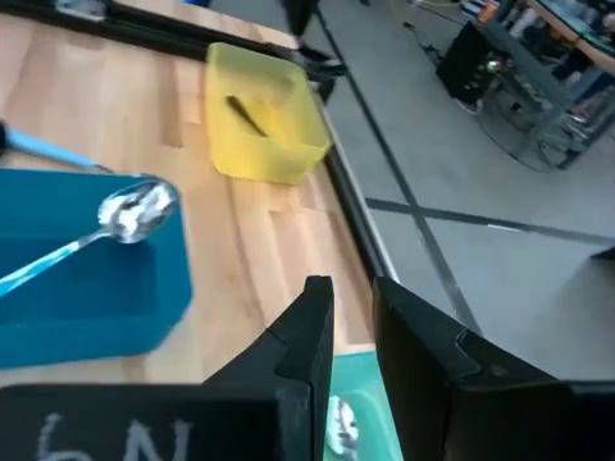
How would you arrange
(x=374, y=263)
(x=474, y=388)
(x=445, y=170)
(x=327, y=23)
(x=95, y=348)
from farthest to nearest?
(x=327, y=23) > (x=445, y=170) > (x=374, y=263) > (x=95, y=348) > (x=474, y=388)

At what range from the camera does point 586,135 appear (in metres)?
3.15

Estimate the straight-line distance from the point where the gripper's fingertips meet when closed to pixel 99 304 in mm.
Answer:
278

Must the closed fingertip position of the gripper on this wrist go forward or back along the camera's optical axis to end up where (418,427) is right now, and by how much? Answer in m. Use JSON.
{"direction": "back", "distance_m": 0.034}

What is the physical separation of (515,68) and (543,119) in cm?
59.3

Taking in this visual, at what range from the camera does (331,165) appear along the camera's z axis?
0.55 m

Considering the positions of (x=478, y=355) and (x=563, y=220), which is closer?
(x=478, y=355)

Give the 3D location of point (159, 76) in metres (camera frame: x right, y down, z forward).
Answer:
(-0.193, -0.202, 0.550)

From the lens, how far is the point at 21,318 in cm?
29.5

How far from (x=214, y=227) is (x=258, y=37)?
46.7 cm

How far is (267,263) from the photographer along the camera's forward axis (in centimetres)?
41.4

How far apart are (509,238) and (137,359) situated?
2.34 meters

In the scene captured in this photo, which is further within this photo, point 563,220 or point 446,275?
point 563,220

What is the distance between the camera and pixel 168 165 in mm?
450

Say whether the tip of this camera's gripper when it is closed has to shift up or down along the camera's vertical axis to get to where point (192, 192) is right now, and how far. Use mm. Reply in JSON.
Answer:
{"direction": "up", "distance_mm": 58}

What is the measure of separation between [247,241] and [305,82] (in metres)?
0.26

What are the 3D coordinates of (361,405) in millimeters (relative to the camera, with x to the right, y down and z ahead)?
(46, 147, 349)

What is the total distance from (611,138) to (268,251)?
5.10 meters

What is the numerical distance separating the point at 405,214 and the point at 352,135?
60.4cm

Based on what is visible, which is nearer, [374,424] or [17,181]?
[17,181]

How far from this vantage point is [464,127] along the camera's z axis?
3.07m

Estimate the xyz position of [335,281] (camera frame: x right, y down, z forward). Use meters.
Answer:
(0.029, 0.052, 0.433)

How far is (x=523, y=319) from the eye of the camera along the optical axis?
1879 mm

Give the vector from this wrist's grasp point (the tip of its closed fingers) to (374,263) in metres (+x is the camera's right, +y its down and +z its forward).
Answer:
(0.059, 0.017, 0.345)

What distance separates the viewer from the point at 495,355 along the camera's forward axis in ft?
0.21

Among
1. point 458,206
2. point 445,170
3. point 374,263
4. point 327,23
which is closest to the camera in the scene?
point 374,263

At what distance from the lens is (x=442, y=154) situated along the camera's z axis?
2.64 metres
